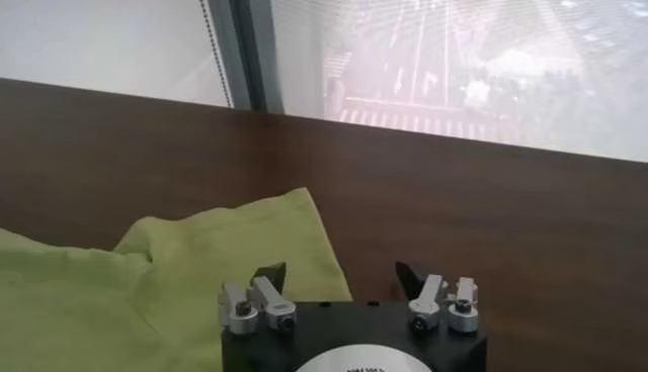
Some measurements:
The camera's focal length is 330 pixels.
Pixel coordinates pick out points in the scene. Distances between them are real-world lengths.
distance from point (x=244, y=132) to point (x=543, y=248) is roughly 31.6cm
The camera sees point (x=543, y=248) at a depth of 26.3cm.
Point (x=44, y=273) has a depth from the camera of 25.2cm.
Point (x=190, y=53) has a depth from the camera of 56.7cm.
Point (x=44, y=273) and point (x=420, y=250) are 29.2cm apart.
